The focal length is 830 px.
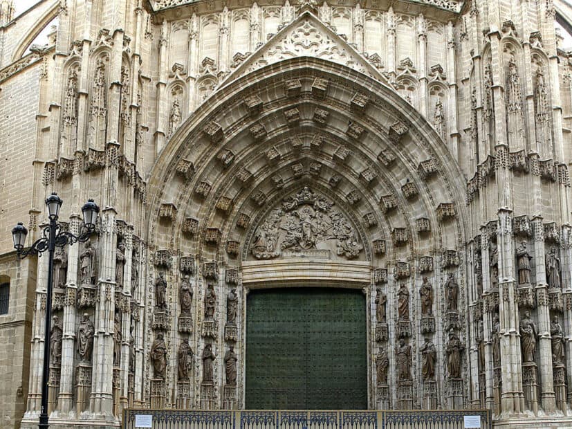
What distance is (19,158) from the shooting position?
2122 cm

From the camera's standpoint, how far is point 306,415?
627 inches

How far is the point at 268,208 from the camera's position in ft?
66.3

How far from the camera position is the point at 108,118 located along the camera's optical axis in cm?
1725

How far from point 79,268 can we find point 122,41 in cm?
498

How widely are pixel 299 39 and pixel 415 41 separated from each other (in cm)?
269

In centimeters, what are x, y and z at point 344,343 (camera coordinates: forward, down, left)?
(1927, 298, -136)

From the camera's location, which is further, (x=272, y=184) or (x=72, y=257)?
(x=272, y=184)

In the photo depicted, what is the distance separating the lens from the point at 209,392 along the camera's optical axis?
18195 mm

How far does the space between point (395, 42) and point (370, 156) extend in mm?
2710

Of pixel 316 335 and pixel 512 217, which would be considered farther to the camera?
pixel 316 335

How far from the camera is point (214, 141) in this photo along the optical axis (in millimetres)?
19070

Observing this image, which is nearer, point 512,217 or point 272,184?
point 512,217

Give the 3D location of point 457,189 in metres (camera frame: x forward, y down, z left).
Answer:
(17.96, -0.55, -3.71)

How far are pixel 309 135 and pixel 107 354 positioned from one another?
7.28 meters

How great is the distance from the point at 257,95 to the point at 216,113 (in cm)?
105

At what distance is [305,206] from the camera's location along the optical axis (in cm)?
2031

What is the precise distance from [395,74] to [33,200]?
8860 millimetres

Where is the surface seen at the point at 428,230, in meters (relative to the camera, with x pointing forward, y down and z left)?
(18.49, 0.36, -3.17)

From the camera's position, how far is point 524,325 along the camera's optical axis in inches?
614

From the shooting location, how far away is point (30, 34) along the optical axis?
80.0 ft
